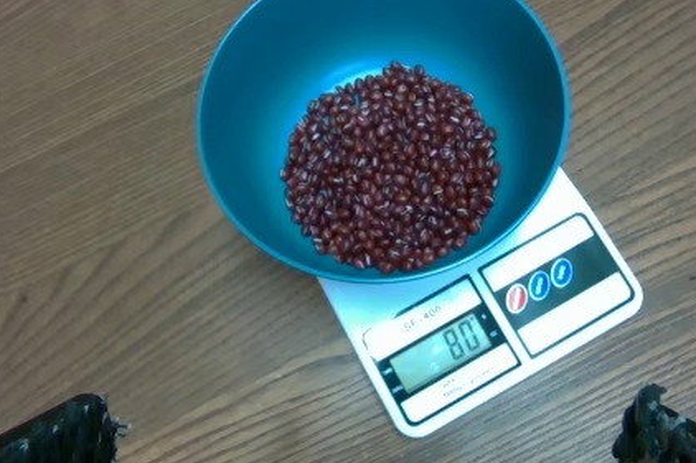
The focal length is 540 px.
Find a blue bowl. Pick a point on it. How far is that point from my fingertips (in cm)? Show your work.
Where the fingertips would meet: pixel (369, 426), depth ~ 9.5 cm
Blue bowl: pixel (378, 7), depth ~ 28.7 cm
Forward = object depth - fingertip depth = 28.7 - 9.5 = 19.2 cm
Right of the fingertips ~ 0.3 cm
Down from the fingertips ~ -15.7 cm
Total distance = sqrt(forward**2 + right**2 + down**2) = sqrt(19.2**2 + 0.3**2 + (-15.7)**2) = 24.8 cm
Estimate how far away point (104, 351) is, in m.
0.321
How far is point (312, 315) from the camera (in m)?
0.316
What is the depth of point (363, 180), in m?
0.285
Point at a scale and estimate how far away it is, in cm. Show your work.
Pixel: (456, 333)
Edge pixels: (362, 363), (605, 234)
Apparent size = sqrt((605 - 362)**2 + (363 - 234)**2) = 275 px
Real size ~ 15.1 cm
Distance from the camera = focal length * real size / apparent size = 540 * 15.1 / 275 = 29.7 cm
